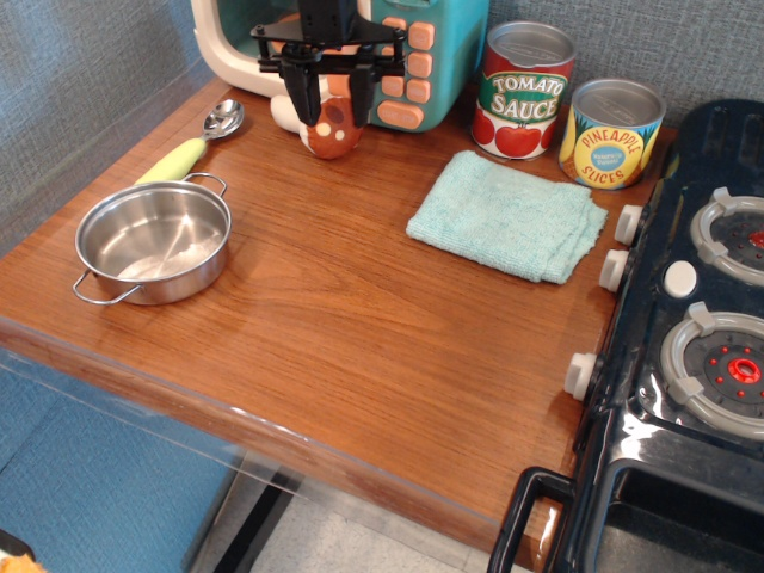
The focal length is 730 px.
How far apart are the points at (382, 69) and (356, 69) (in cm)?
1.8
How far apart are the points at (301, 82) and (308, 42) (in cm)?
3.0
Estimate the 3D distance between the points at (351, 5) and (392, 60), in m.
0.04
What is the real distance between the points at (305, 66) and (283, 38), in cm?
2.4
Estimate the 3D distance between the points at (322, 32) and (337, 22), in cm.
1.3
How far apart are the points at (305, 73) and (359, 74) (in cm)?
3.8
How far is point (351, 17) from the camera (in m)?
0.46
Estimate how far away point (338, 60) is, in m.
0.48
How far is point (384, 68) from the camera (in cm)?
47.8
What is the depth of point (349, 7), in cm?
45.4
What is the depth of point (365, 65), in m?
0.47
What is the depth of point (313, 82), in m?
0.51
